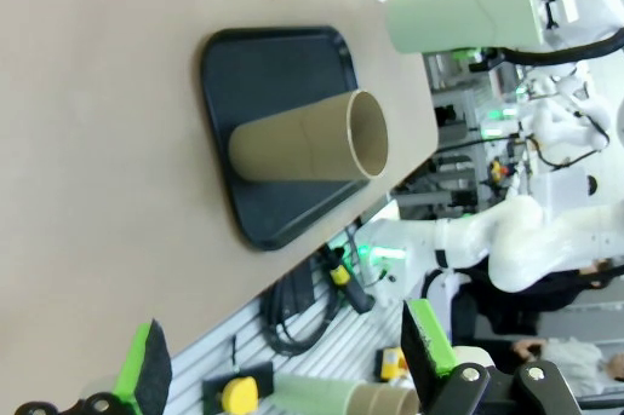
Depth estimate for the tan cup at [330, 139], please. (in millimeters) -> 386 millimeters
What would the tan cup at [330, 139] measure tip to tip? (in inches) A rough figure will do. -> 7 inches
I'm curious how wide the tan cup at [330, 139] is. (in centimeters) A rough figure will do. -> 7 centimeters
